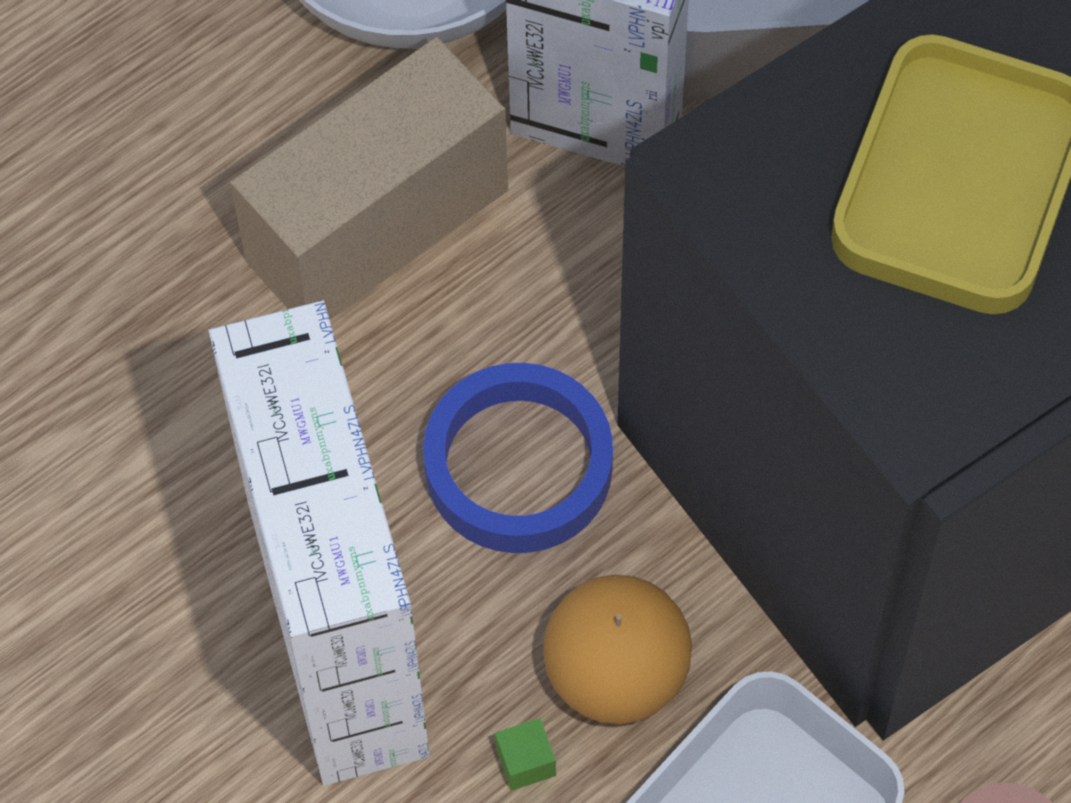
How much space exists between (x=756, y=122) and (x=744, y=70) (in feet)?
1.027

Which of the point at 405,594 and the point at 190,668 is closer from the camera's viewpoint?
the point at 405,594

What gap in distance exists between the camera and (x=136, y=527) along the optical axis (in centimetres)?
168.4

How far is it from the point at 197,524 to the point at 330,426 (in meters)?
0.231

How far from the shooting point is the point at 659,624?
1.590m

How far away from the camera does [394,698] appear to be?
1.539 m

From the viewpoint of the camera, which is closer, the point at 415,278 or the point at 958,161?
the point at 958,161

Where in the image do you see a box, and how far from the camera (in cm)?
(323,541), 145.2 cm

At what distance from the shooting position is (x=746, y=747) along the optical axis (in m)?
1.627

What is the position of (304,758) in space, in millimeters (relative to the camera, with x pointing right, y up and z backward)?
(-116, -180, -1630)

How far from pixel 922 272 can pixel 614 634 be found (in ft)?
0.912

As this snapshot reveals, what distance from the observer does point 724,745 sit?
5.339 ft

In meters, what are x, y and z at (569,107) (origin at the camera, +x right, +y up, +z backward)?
(0.018, 0.157, -1.733)

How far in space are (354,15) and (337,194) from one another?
17.8cm

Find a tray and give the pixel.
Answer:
[958, 175]

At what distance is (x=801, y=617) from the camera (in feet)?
5.278

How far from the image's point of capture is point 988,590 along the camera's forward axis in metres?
1.515

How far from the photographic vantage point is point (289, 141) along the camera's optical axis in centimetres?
167.7
